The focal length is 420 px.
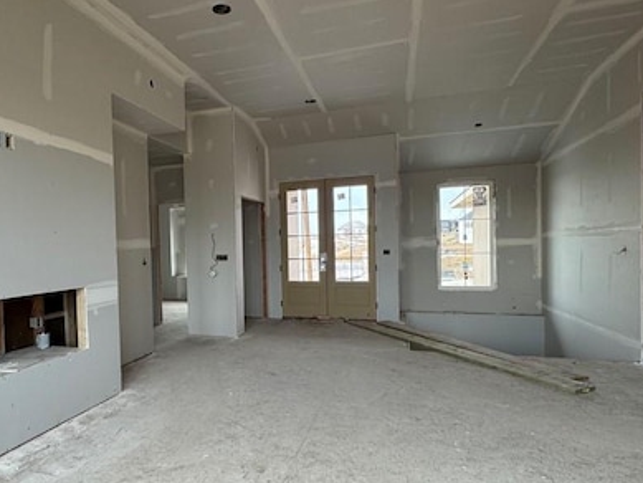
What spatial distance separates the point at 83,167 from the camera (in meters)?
2.90

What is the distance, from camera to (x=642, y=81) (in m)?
4.73

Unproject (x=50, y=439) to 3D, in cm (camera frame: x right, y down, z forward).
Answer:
(-177, 129, 239)

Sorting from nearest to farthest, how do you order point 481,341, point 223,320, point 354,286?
point 223,320
point 354,286
point 481,341

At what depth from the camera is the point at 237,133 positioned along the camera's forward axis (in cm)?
586

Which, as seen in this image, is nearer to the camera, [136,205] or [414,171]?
[136,205]

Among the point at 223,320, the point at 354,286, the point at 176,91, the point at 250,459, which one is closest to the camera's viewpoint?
the point at 250,459

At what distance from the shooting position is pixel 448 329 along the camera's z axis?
878cm

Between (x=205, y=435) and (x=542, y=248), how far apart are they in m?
7.57

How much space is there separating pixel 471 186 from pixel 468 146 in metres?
1.23

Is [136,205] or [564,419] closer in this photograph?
[564,419]

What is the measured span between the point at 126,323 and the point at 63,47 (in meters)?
2.73

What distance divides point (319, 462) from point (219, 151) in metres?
4.41

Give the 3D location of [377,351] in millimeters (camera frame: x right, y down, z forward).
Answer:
(589, 1301, 5082)

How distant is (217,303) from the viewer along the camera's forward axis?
5691 mm

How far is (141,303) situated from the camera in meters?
4.54

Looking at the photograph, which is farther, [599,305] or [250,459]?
[599,305]

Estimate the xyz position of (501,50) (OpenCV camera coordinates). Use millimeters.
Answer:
(1763, -1954, 4846)

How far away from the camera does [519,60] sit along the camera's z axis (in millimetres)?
5159

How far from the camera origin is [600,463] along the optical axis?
260cm

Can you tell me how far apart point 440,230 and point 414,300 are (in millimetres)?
1466

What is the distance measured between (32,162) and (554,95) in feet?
21.0

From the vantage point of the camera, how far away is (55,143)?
8.70ft
